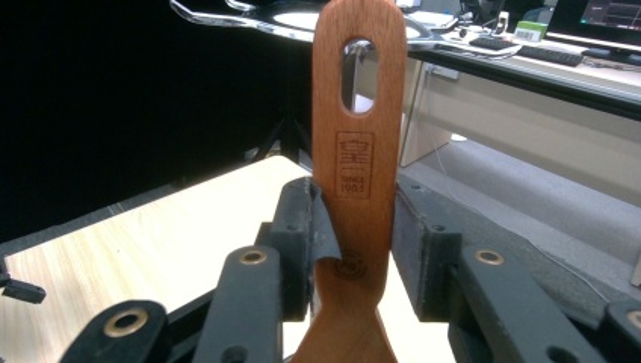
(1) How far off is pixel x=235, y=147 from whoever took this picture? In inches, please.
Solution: 49.3 in or so.
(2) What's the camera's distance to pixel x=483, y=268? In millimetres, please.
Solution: Around 65 mm.
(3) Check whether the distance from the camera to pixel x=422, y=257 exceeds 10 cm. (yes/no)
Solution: no
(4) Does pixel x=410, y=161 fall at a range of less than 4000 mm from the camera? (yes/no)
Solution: yes
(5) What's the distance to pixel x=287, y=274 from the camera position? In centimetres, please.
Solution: 7.5 cm or so.
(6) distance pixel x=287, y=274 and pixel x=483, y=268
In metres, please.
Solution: Estimated: 0.041 m.
